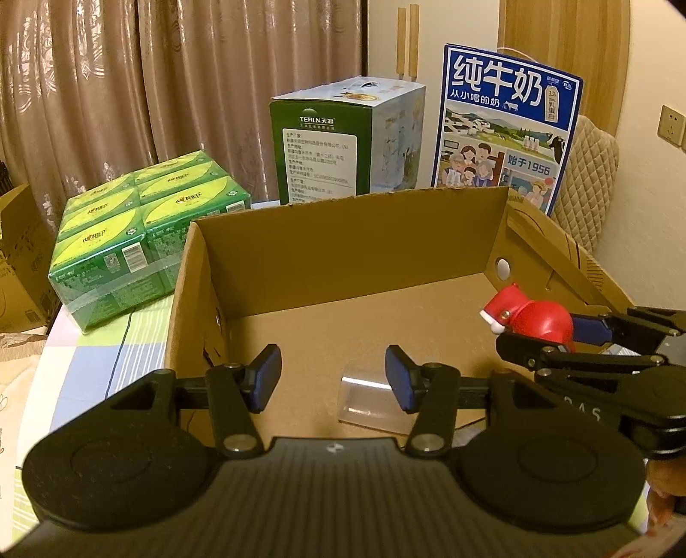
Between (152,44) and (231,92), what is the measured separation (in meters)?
0.396

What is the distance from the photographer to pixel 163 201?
35.8cm

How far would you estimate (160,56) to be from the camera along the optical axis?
2.781ft

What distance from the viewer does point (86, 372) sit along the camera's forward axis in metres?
0.271

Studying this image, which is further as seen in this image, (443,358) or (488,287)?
(488,287)

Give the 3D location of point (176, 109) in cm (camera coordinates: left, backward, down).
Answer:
(62.5, -103.0, -64.5)

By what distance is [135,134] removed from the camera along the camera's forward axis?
3.520 ft

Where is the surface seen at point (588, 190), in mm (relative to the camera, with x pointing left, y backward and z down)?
(-623, -584, -204)

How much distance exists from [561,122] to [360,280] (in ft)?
1.320

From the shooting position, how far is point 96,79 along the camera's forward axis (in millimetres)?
839

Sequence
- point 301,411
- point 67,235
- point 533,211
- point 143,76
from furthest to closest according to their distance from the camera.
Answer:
point 143,76 → point 67,235 → point 533,211 → point 301,411

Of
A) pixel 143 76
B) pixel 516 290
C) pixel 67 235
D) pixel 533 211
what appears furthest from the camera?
pixel 143 76

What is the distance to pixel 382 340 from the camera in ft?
1.046

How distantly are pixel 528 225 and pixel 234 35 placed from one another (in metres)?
1.224

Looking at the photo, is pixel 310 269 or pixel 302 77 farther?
pixel 302 77

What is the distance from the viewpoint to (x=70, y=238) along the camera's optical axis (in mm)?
300

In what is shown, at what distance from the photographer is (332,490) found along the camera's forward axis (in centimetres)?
4.7

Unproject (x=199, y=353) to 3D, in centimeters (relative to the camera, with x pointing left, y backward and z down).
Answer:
(9.1, -19.7, 5.4)

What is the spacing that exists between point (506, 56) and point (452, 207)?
290mm

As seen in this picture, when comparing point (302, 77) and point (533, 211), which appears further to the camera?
point (302, 77)

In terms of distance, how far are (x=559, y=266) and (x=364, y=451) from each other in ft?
0.960

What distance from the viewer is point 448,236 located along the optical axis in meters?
0.336

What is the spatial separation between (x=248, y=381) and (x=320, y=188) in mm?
303
